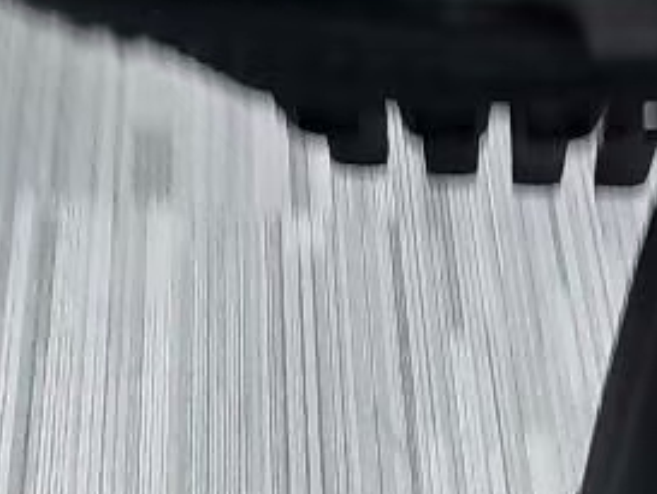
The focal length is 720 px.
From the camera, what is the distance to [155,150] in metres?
0.669

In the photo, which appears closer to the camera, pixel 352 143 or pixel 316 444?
pixel 352 143

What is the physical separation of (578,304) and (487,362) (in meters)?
0.122

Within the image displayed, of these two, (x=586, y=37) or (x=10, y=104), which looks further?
(x=10, y=104)

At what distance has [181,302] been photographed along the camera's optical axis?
2.059 feet

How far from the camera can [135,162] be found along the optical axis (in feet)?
2.174

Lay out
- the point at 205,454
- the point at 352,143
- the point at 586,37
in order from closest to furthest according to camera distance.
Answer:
the point at 586,37
the point at 352,143
the point at 205,454

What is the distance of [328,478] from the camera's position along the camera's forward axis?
0.595 m

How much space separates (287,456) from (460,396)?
0.510 ft

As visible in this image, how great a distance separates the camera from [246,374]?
0.615 m

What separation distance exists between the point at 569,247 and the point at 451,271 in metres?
0.138

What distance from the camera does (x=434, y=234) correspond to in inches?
27.07

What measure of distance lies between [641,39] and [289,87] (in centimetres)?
3.4

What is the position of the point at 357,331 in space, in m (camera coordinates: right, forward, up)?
(0.026, 0.641, -0.074)

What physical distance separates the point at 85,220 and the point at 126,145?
7.4 centimetres

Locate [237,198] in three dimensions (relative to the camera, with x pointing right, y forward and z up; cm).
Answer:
(-7.6, 66.7, 4.2)

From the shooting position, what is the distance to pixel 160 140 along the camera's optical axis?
67.3 centimetres

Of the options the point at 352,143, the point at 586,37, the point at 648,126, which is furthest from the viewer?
the point at 352,143

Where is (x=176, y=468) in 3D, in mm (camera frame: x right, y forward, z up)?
(-109, 584, -166)

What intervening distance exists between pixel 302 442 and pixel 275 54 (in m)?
0.569

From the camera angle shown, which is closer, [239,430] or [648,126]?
[648,126]

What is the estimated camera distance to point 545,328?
2.215ft

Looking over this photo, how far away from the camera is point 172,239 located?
644 millimetres
